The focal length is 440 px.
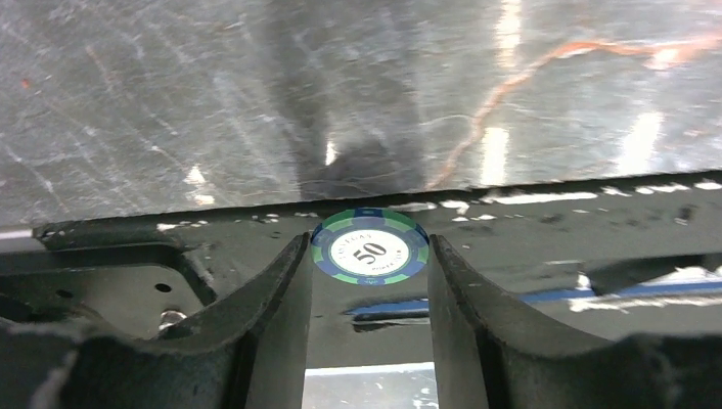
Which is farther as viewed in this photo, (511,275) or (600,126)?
(511,275)

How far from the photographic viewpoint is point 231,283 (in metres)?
0.185

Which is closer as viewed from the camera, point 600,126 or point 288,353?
point 288,353

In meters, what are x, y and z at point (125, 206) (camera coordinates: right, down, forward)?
(-0.081, 0.000, 0.155)

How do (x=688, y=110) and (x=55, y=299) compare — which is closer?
(x=688, y=110)

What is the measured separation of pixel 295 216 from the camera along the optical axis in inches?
6.16

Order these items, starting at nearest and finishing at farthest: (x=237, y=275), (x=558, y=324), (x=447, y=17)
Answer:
(x=558, y=324), (x=447, y=17), (x=237, y=275)

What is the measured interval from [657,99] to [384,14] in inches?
3.22

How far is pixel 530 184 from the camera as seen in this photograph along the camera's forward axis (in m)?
0.146

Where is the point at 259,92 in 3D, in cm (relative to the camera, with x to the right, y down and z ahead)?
(-2.8, -3.1, 12.2)

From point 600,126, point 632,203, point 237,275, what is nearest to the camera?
point 600,126

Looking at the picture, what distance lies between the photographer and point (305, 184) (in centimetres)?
14.6

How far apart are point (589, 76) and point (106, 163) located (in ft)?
0.476

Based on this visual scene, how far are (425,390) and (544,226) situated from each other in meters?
0.143

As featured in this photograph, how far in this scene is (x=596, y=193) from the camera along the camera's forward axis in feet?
0.485

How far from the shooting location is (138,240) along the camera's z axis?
16.7 cm

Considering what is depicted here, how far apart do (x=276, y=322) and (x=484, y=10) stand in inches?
3.35

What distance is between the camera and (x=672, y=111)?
124 mm

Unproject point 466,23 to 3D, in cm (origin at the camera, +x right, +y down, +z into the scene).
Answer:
(2.6, -4.5, 10.6)

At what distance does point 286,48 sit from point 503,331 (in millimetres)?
84

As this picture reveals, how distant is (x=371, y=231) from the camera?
13.9 cm

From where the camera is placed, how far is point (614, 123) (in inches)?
5.00

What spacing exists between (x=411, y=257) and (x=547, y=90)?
0.218 feet
